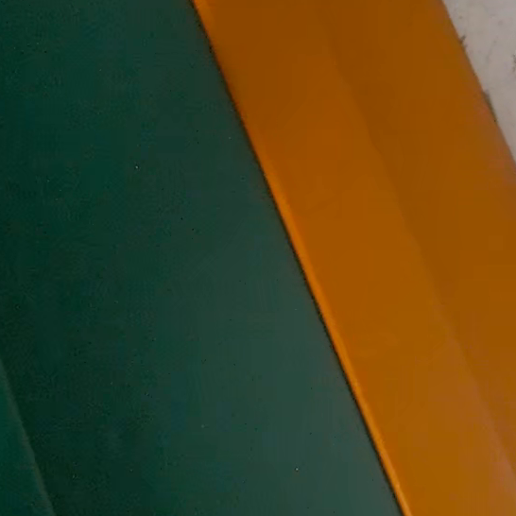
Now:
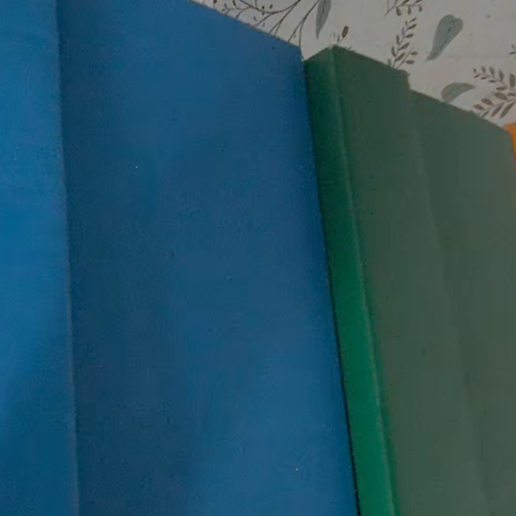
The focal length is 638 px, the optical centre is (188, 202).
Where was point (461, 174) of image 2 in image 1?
out of view
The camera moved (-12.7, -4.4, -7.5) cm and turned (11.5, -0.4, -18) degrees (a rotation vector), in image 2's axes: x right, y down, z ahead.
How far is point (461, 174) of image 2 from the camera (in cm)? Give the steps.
In image 1: out of view, so can't triangulate
Estimated depth ≈ 23.7 cm
